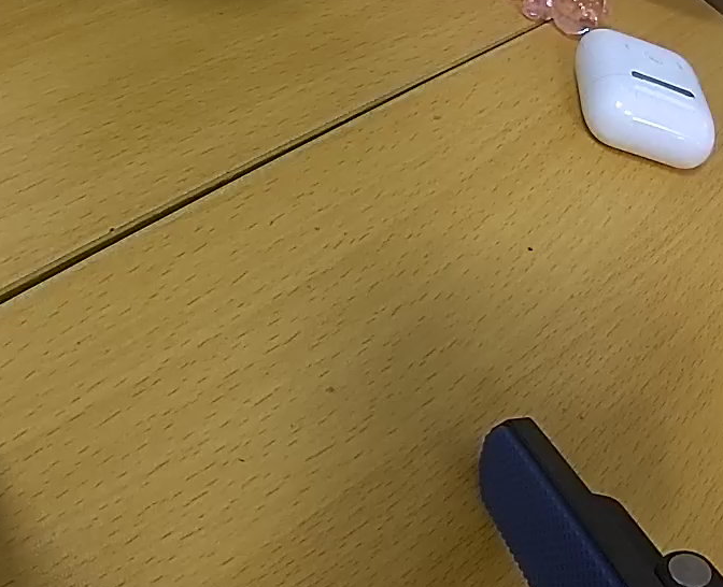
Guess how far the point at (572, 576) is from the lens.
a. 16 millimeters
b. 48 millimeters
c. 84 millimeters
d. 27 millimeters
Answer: c.
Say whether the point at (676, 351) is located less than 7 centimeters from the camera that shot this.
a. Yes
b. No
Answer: b.
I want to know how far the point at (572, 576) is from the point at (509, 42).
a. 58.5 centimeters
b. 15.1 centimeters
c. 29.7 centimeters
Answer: b.
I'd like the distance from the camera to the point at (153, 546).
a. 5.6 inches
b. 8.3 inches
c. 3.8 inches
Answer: c.
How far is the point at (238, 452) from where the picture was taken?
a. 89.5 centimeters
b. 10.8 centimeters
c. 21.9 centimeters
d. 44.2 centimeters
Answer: b.
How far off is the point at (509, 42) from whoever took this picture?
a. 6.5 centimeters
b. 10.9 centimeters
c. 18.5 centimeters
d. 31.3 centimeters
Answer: c.
